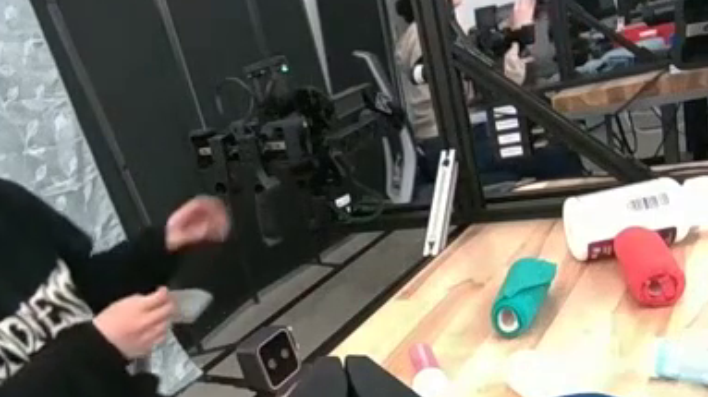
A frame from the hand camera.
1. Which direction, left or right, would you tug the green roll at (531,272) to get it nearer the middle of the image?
Left.
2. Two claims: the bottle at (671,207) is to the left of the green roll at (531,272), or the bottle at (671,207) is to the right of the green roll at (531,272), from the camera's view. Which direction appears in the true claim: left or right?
Right.
